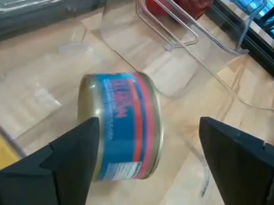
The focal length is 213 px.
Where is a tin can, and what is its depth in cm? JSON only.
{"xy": [121, 123], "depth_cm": 12.8}
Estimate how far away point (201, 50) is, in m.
0.216
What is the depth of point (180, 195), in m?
0.211
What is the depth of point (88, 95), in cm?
13.8
